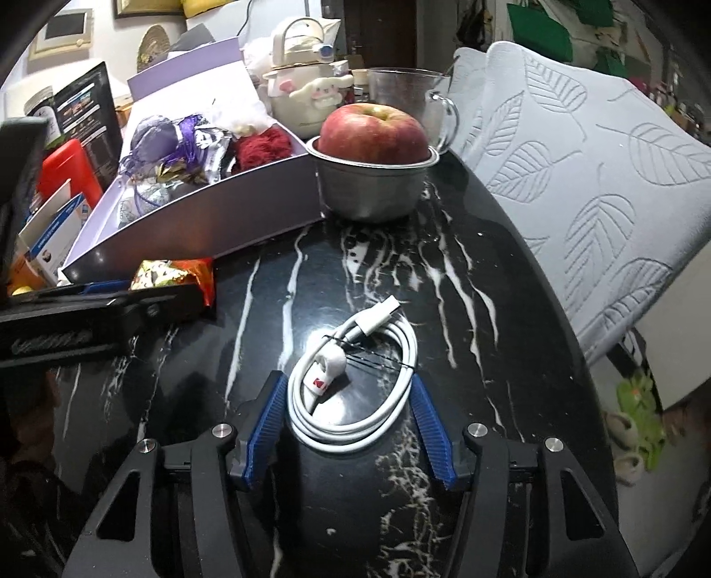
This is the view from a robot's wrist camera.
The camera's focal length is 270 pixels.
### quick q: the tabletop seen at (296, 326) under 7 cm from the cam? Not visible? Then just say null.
no

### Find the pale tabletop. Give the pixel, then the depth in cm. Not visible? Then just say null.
null

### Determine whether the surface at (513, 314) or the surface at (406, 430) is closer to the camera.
surface at (406, 430)

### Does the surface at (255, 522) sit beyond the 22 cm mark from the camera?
no

